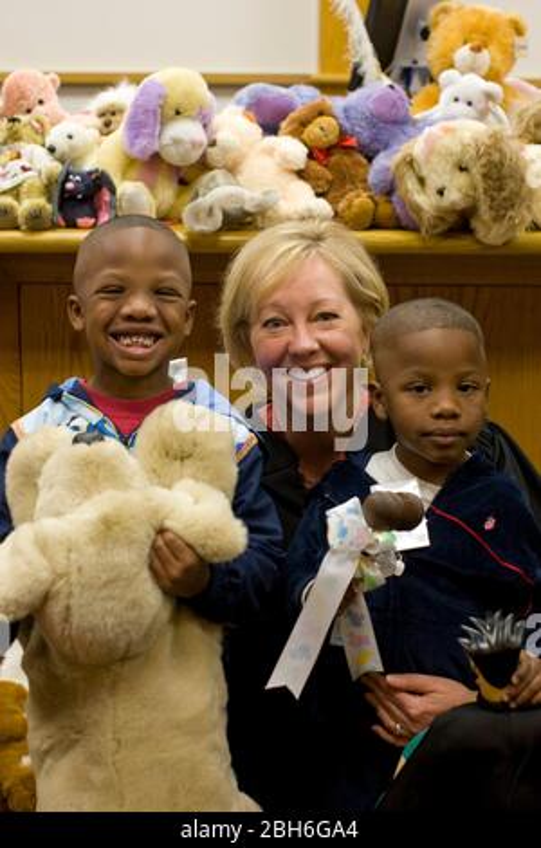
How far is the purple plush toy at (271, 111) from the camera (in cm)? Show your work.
Opposite edges: (233, 97), (321, 97)
Actual size ≈ 16.9 cm
Size in the image = 321 - 233 = 88 px
Focal length ≈ 1220 px
Distance from the camera = focal length * actual size / size in the image = 1220 * 16.9 / 88 = 234.3 cm
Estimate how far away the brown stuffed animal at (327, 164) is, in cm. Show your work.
Opposite edges: (298, 108), (369, 227)
Actual size ≈ 25.5 cm
Size in the image = sqrt((369 - 298)^2 + (227 - 108)^2) = 139 px
Distance from the camera = focal length * actual size / size in the image = 1220 * 25.5 / 139 = 223.8 cm
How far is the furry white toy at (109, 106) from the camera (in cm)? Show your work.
Opposite edges: (127, 82), (101, 135)
Actual size ≈ 11.4 cm
Size in the image = sqrt((127 - 101)^2 + (135 - 82)^2) = 59 px
Distance from the camera = focal length * actual size / size in the image = 1220 * 11.4 / 59 = 235.7 cm
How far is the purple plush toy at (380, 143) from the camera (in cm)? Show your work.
Opposite edges: (352, 91), (414, 226)
Actual size ≈ 27.1 cm
Size in the image = sqrt((414 - 352)^2 + (226 - 91)^2) = 149 px
Distance from the camera = focal length * actual size / size in the image = 1220 * 27.1 / 149 = 221.9 cm
